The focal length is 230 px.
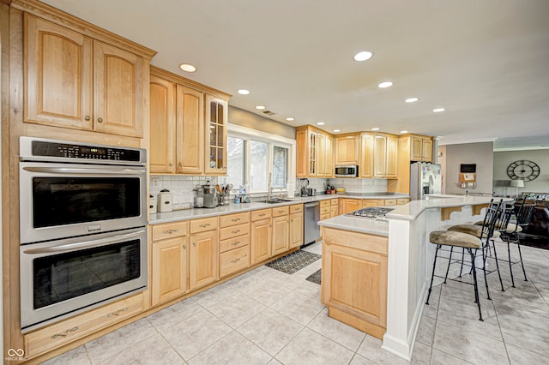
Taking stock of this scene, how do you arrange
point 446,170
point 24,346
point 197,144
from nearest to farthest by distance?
1. point 24,346
2. point 197,144
3. point 446,170

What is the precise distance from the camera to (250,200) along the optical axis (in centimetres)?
389

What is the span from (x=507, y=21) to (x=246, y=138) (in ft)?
10.5

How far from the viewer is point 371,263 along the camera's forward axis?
6.23 ft

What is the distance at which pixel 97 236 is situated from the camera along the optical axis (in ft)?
5.85

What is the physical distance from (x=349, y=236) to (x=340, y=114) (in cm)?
265

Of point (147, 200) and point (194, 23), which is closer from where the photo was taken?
point (194, 23)

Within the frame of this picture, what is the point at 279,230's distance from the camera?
3.62 meters

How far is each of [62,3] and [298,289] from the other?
127 inches

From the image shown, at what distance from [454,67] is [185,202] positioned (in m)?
3.37

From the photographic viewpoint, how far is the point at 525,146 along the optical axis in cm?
824

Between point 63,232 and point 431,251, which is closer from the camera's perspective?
point 63,232

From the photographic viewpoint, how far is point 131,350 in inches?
68.3

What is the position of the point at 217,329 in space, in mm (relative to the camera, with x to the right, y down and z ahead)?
(-495, 1278, 1995)

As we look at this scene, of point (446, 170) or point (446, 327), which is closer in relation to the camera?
point (446, 327)

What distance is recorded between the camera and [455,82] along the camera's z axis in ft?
8.65

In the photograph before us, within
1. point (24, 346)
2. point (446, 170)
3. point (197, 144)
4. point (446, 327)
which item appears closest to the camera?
point (24, 346)

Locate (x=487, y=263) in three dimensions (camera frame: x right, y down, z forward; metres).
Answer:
(3.24, 1.23, 3.49)

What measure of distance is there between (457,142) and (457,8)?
7344 millimetres

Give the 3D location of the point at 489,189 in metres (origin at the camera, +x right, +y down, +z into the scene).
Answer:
(6.42, 0.22, 6.86)

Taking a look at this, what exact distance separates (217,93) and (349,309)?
2837 millimetres

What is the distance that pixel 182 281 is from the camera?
2369 mm

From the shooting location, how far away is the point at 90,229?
1750mm
